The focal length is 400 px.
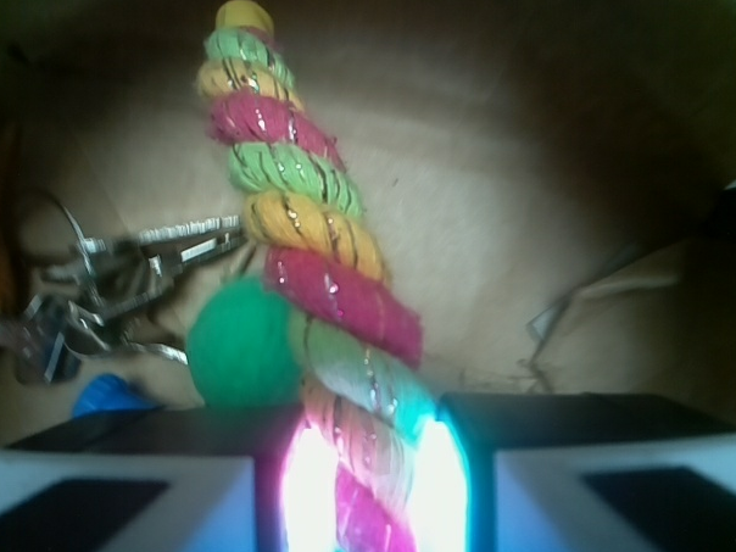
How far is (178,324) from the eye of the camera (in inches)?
5.03

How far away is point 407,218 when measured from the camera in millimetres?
134

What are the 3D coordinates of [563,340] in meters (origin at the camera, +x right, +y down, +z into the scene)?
(0.066, 0.022, 0.134)

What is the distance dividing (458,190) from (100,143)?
122 millimetres

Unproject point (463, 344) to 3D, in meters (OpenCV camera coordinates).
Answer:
(0.032, 0.022, 0.133)

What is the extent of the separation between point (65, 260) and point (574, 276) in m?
0.171

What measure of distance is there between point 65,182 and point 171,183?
0.038 m

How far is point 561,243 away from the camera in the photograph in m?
0.135

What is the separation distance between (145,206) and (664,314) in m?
0.180

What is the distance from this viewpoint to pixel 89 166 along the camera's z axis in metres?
0.130

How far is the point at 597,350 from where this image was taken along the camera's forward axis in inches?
5.28

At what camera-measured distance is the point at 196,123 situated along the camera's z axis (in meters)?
0.132

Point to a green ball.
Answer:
(243,351)

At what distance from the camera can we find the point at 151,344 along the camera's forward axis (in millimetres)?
128

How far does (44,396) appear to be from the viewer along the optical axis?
0.125 m

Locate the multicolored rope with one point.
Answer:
(310, 241)
